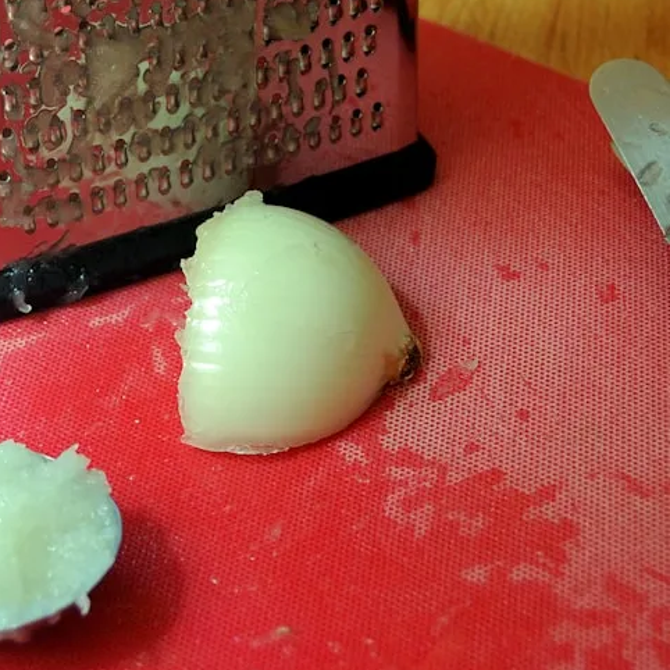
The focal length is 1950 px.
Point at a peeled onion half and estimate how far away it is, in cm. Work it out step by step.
Location: (284, 331)
Edge pixels: (267, 451), (298, 211)
Span in the image = √((298 − 267)² + (451 − 211)²) = 242 px
Actual span ≈ 4.5 cm
Distance = focal length × actual span / span in the image = 1950 × 4.5 / 242 = 36.3 cm
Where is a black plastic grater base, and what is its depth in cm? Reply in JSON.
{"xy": [113, 252], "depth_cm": 40.9}
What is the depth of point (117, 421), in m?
0.378
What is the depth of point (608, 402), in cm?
37.4
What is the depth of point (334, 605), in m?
0.343
